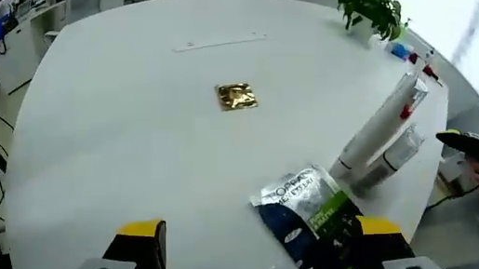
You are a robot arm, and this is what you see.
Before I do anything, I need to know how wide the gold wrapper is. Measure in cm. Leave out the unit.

6.1

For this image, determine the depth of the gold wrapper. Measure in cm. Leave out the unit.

33.4

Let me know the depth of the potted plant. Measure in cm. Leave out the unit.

66.3

